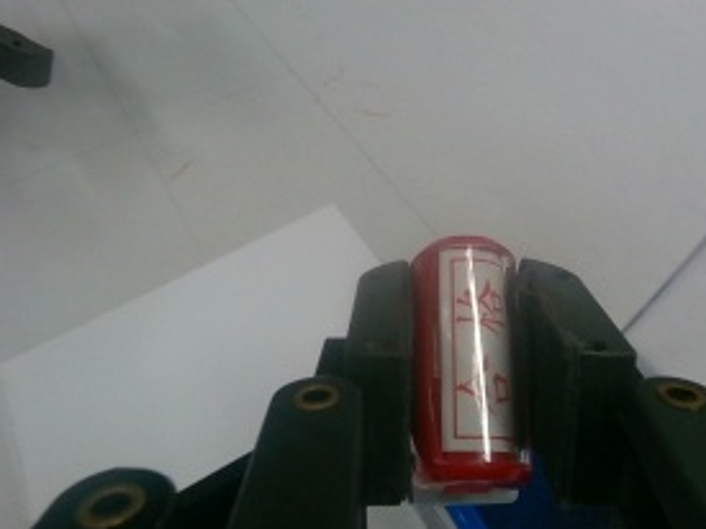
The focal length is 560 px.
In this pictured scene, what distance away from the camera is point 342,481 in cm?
5.6

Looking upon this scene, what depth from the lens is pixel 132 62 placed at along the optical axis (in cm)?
34.5

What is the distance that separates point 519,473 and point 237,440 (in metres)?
0.143

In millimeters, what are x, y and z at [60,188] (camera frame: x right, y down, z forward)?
(-141, -37, 289)

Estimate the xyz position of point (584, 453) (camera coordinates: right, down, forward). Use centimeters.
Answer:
(3.1, 2.5, 7.1)

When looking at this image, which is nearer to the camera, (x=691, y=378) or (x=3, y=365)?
(x=691, y=378)

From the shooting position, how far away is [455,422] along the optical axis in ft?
0.272

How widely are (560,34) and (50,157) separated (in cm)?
29.3

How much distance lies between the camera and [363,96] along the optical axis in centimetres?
31.0

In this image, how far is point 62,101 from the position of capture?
1.076 ft

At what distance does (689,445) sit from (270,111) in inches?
11.16

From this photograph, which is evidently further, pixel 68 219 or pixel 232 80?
pixel 232 80

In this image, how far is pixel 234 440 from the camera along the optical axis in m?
0.204

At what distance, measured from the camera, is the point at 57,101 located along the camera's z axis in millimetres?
328

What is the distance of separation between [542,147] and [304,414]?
0.243m

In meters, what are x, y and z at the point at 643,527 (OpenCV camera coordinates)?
(0.036, 0.032, 0.064)

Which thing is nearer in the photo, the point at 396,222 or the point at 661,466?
the point at 661,466

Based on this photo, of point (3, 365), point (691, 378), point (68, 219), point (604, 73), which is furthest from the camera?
point (604, 73)

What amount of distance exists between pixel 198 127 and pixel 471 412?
0.858 ft

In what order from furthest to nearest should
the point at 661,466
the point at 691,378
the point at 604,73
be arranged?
the point at 604,73
the point at 691,378
the point at 661,466

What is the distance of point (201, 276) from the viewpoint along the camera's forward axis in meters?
0.249

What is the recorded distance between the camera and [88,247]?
0.264 metres
